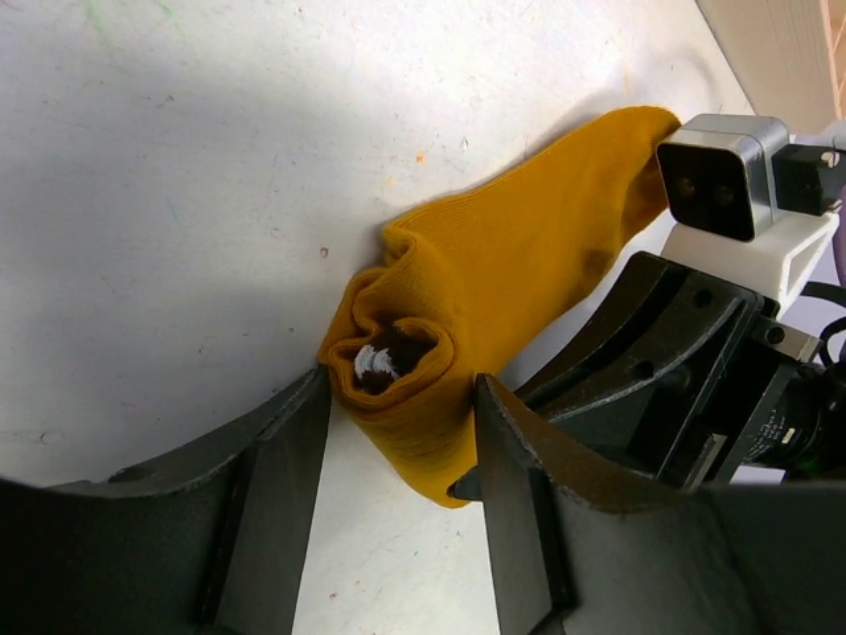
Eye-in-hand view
**Question:** Along the gripper's pointing direction, would the mustard sock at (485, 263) lie beyond a 80 mm advance? (yes/no)
**Answer:** no

**Question:** How big is the sideways gap from the hand to the mustard sock, and which way in millimeters? Tell me briefly.
**Answer:** About 29 mm to the right.

